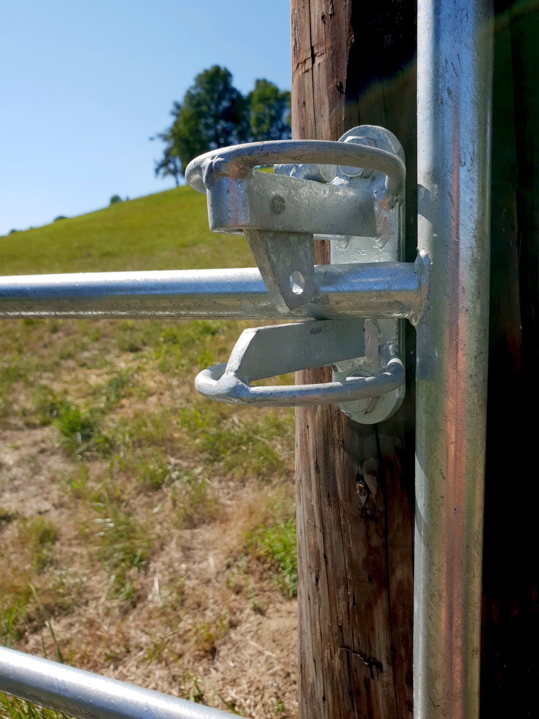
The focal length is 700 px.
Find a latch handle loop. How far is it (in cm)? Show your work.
Position in the image: (291, 155)
Edges: (187, 165), (399, 159)
Apparent size = sqrt((399 - 187)**2 + (165 - 159)**2) = 212 px
True size ~ 12.8 cm
Distance from the camera = focal length * true size / apparent size = 700 * 12.8 / 212 = 42.3 cm
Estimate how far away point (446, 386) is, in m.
0.475
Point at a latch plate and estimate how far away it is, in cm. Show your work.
Position in the image: (367, 252)
Edges: (359, 127), (376, 421)
Apparent size = sqrt((376 - 359)**2 + (421 - 127)**2) = 294 px
True size ~ 24.7 cm
Distance from the camera = focal length * true size / apparent size = 700 * 24.7 / 294 = 58.8 cm
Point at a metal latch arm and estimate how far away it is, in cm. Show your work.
Position in the image: (295, 357)
Edges: (197, 374), (397, 359)
Apparent size = sqrt((397 - 197)**2 + (374 - 359)**2) = 201 px
True size ~ 13.9 cm
Distance from the camera = focal length * true size / apparent size = 700 * 13.9 / 201 = 48.4 cm
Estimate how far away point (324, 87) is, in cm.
65.4
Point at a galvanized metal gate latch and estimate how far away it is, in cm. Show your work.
Position in the image: (289, 272)
Edges: (304, 140), (349, 416)
Apparent size = sqrt((349 - 304)**2 + (416 - 140)**2) = 280 px
True size ~ 19.4 cm
Distance from the camera = focal length * true size / apparent size = 700 * 19.4 / 280 = 48.5 cm
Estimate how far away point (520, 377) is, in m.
0.580
